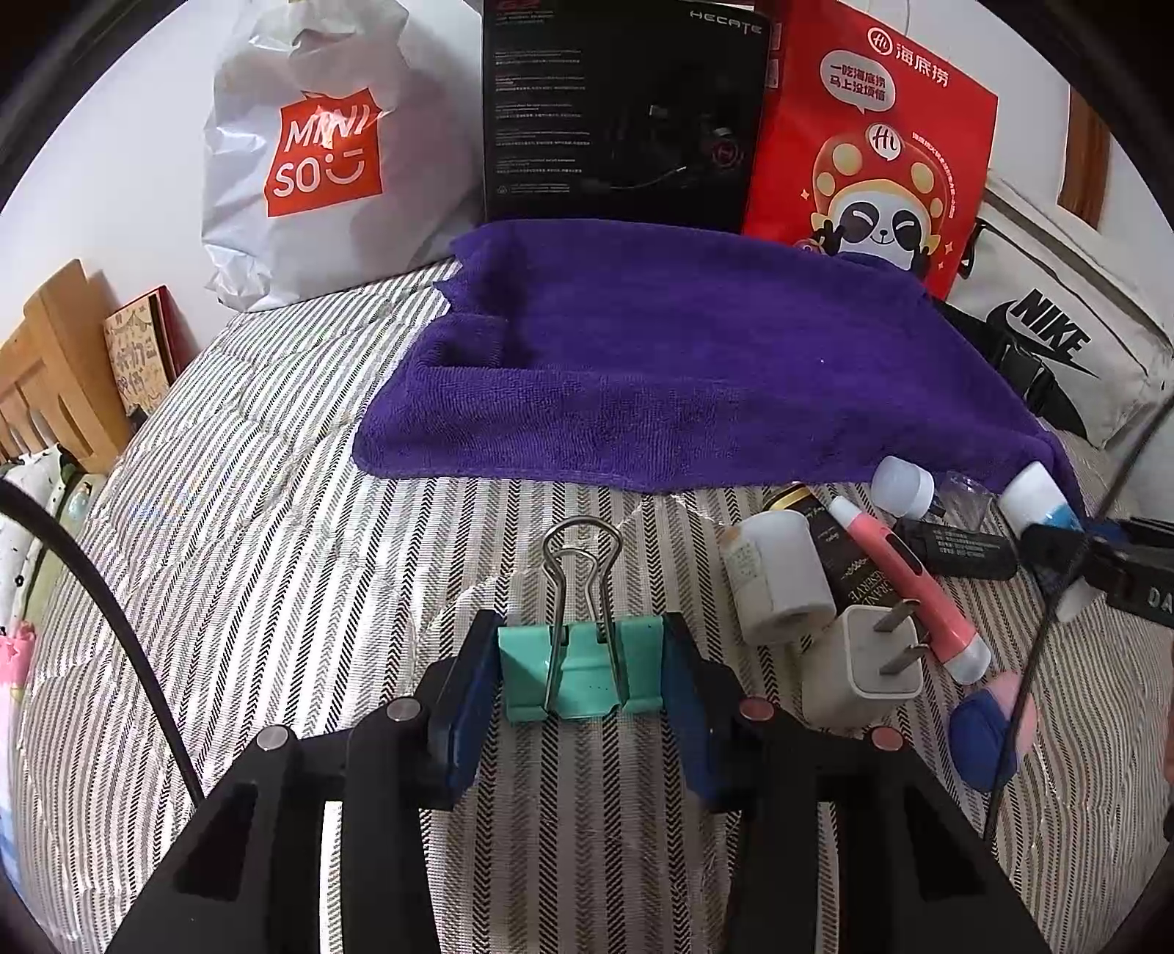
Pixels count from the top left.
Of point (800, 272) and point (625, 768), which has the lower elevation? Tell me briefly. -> Point (625, 768) is lower.
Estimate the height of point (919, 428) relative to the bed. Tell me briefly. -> Its height is 1.3 inches.
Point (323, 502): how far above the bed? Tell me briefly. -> It's 0.0 inches up.
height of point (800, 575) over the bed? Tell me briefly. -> It's 0.9 inches up.
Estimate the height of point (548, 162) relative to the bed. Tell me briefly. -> It's 3.1 inches up.
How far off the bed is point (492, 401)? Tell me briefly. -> Its height is 1.2 inches.
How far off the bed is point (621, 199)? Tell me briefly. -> Its height is 1.9 inches.
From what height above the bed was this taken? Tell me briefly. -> The camera is at 4.7 inches.
